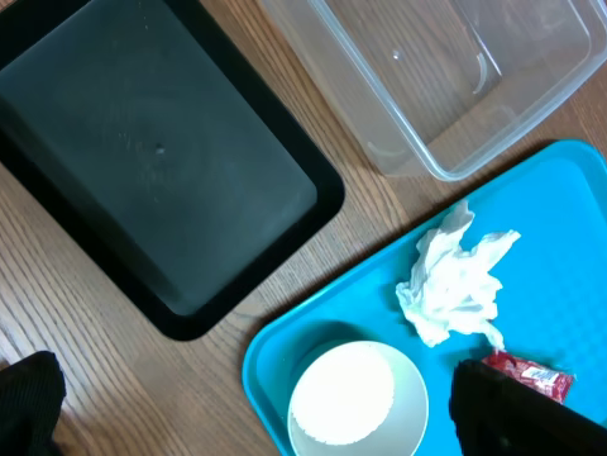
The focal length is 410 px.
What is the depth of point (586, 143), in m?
0.40
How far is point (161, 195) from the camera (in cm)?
34.5
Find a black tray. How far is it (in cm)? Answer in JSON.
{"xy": [109, 94], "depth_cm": 33.6}
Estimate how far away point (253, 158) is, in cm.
35.7
